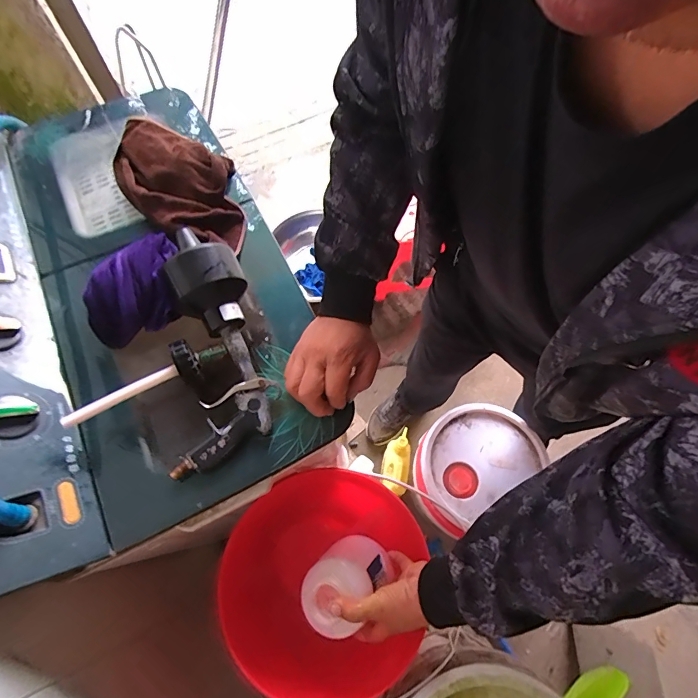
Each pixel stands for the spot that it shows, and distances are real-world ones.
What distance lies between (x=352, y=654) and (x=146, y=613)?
0.350m

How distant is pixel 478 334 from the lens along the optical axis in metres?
0.763

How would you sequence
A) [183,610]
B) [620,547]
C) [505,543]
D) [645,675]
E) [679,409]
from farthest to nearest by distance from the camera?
1. [645,675]
2. [183,610]
3. [505,543]
4. [620,547]
5. [679,409]

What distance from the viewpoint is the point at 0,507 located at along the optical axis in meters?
0.406

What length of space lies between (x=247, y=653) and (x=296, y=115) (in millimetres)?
2132

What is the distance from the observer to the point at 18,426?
0.458m

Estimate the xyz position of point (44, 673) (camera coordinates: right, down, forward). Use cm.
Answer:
(-33.4, 35.5, 44.5)

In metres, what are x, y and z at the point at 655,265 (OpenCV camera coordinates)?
(0.166, -0.045, 0.220)

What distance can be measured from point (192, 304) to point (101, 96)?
1009mm

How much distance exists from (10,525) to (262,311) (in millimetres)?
356

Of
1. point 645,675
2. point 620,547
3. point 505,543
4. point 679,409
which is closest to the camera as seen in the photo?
point 679,409

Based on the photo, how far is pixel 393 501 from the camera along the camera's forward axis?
0.710m

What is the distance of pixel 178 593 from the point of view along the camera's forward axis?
77.8cm

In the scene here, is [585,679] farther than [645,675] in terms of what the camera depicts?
No

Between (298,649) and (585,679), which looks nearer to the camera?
(585,679)

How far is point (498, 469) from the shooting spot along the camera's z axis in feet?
3.168

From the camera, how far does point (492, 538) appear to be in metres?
0.421

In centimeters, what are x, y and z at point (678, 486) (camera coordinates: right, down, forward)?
(20.0, 8.4, 24.7)

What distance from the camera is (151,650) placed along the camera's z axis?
65.2 cm

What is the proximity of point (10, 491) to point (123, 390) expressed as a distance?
144mm

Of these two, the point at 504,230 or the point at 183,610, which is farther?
the point at 183,610

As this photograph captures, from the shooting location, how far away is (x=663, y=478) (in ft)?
0.840

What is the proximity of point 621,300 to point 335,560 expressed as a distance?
49.2 centimetres
